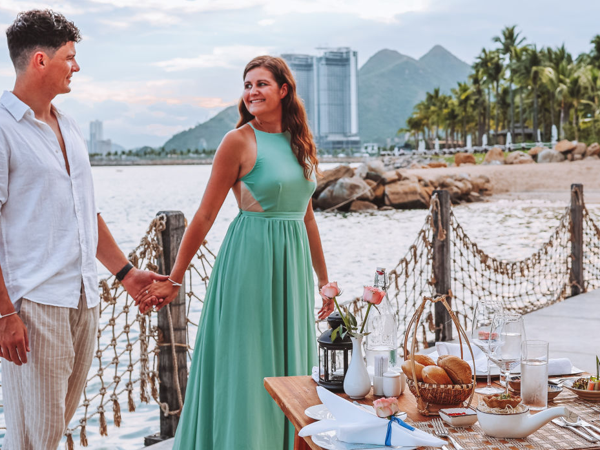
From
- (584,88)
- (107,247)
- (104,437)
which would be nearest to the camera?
(107,247)

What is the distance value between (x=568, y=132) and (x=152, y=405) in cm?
5380

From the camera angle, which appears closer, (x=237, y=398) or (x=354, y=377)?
(x=354, y=377)

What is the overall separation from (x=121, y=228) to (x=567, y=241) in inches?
1193

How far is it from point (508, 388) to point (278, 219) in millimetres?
1222

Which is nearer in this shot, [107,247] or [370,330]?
[370,330]

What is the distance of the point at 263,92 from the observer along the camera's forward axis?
293 cm

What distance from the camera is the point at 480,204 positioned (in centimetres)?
3362

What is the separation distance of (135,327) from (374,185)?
23417 millimetres

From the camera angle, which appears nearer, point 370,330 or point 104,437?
point 370,330

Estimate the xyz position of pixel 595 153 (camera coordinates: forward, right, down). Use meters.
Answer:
(44.82, 17.07, -4.11)

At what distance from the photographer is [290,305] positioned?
9.64 ft

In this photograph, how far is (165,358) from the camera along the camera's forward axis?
13.1 ft

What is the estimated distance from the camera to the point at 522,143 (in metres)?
56.2

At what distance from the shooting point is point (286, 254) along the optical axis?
9.66ft

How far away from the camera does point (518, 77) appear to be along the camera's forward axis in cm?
6022

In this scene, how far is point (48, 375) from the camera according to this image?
7.64 feet

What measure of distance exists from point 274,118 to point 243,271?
599 mm

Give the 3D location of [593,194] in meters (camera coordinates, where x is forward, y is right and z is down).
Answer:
(33.29, 12.62, -1.30)

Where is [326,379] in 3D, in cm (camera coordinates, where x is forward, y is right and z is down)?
(217, 7, 42)

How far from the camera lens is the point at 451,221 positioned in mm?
5944

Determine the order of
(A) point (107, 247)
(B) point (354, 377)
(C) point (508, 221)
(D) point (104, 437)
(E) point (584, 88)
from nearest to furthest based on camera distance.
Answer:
1. (B) point (354, 377)
2. (A) point (107, 247)
3. (D) point (104, 437)
4. (C) point (508, 221)
5. (E) point (584, 88)

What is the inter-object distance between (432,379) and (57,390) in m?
1.13
